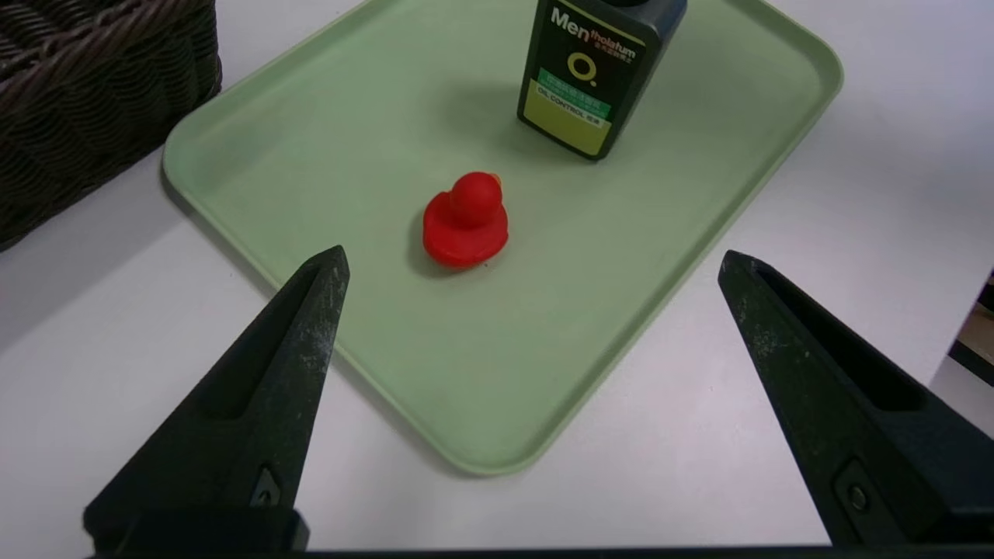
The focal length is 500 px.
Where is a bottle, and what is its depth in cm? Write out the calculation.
Position in the image: (599, 37)
Endpoints: (533, 26), (646, 84)
Size in the image = sqrt((646 - 533)**2 + (84 - 26)**2) = 127 px
True size ~ 6.3 cm
Distance = focal length * true size / size in the image = 500 * 6.3 / 127 = 24.8 cm
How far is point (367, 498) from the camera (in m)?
0.230
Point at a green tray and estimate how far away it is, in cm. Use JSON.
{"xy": [312, 160], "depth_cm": 29.0}
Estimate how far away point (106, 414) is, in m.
0.233
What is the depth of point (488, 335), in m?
0.262
